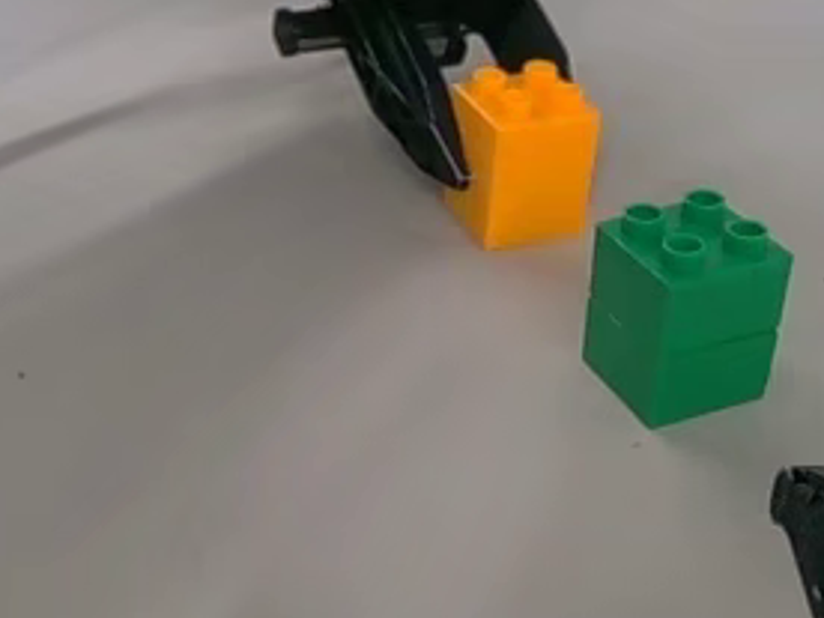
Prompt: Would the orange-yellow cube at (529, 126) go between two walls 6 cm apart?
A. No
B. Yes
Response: B

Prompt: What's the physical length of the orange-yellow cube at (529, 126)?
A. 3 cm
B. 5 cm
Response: B

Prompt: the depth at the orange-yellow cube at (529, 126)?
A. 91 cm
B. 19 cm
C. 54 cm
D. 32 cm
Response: D

